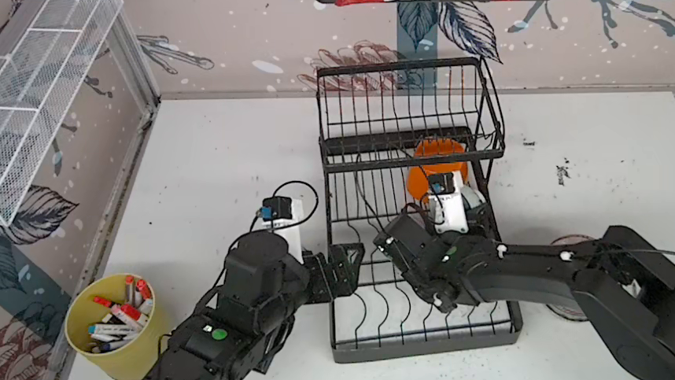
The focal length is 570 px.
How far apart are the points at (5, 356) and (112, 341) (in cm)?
16.9
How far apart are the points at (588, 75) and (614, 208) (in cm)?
33.2
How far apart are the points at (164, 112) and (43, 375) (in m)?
0.54
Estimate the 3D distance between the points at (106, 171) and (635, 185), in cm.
104.3
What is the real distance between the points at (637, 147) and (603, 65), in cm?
19.1
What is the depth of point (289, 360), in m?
0.87
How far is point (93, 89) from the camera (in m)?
1.08
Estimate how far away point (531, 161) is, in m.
1.12
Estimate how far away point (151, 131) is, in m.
1.20
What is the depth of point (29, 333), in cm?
87.8
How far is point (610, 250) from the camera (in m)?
0.57
